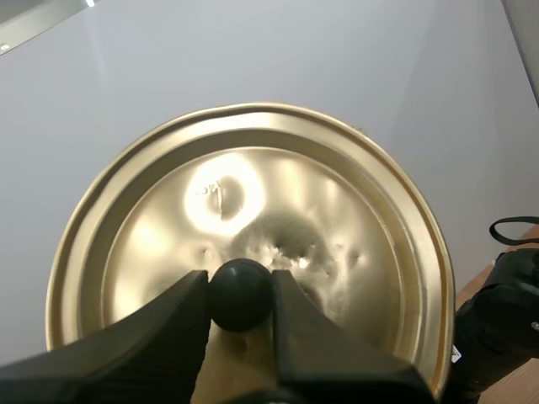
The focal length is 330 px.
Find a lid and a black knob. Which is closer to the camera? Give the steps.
Lid: pixel (278, 185), depth: about 14.9 cm
Black knob: pixel (240, 285), depth: about 12.1 cm
Depths: 12.1 < 14.9
Answer: black knob
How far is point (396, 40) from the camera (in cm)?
56.4
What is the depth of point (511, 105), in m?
0.658
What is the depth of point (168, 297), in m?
0.096
